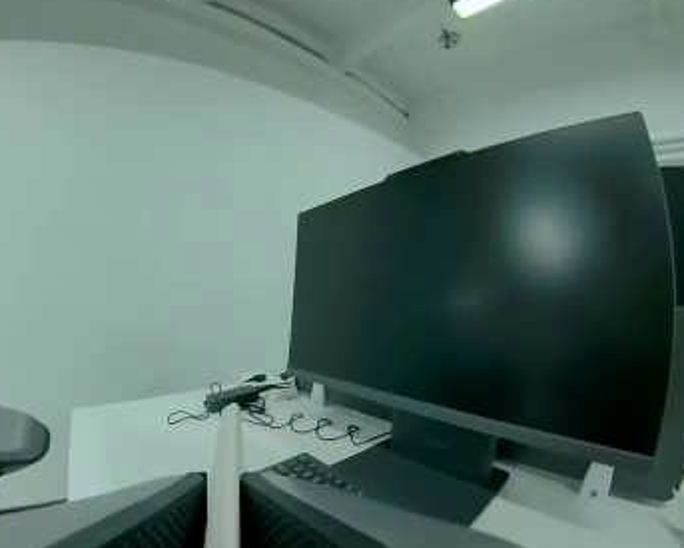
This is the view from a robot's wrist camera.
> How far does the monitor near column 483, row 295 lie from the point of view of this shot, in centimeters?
Approximately 33.2 centimeters
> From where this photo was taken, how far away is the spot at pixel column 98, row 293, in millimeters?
Approximately 996 millimeters
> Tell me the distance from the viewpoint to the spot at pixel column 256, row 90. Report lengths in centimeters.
Approximately 180.9 centimeters
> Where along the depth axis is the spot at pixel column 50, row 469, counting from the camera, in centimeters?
Approximately 69.3 centimeters
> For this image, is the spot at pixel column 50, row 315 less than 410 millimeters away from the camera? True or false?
False
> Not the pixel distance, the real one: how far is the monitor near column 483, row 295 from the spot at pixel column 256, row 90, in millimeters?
Approximately 2014 millimeters
